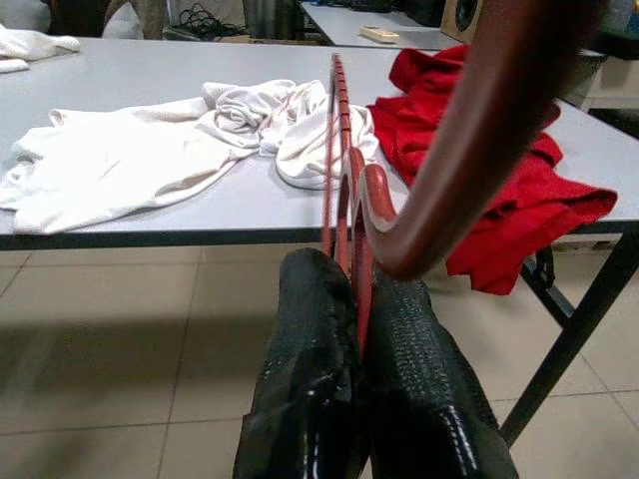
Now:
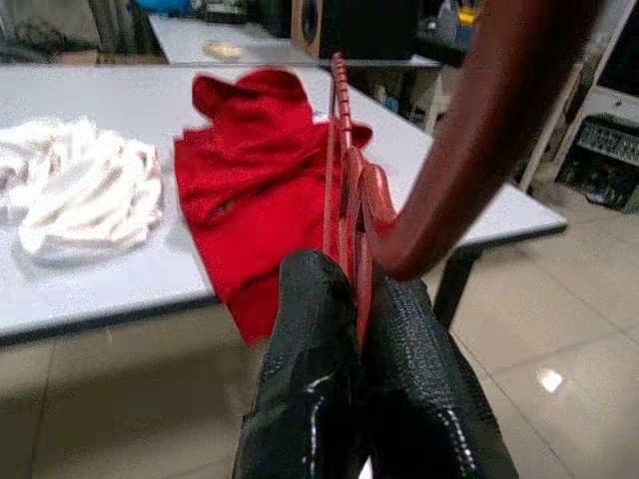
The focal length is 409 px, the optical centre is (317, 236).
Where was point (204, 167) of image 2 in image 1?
[404, 129]
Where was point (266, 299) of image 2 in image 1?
[482, 239]
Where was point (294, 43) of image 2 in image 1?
[444, 29]
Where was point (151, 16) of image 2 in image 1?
[303, 4]
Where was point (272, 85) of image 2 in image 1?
hidden
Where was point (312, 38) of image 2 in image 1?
[466, 24]
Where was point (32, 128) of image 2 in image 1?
[271, 85]
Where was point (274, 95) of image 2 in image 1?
hidden
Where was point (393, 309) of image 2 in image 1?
on the gripper
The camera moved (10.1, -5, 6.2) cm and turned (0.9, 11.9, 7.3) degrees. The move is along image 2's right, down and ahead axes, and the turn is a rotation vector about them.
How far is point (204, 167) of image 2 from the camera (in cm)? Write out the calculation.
Same point in image 1: (404, 129)
Lens distortion: small
Without the rotation = (404, 129) rotated by (-0.9, -11.9, -7.3) degrees = (304, 133)
Parallax in x = 304 - 204 = 100 px
Pixels from centre = 304 - 317 = -13 px
Depth = (focal length × move right - pixels from centre × move ahead) / parallax = (409 × 10.1 - (-13) × 6.2) / 100 = (4130.9 - (-80.6)) / 100 = 4211.5 / 100 = 42.1 cm
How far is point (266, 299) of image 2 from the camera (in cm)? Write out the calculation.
Same point in image 1: (482, 239)
Lens distortion: small
Without the rotation = (482, 239) rotated by (-0.9, -11.9, -7.3) degrees = (389, 231)
Parallax in x = 389 - 266 = 123 px
Pixels from centre = 389 - 317 = 72 px
Depth = (focal length × move right - pixels from centre × move ahead) / parallax = (409 × 10.1 - 72 × 6.2) / 123 = (4130.9 - 446.4) / 123 = 3684.5 / 123 = 30.0 cm
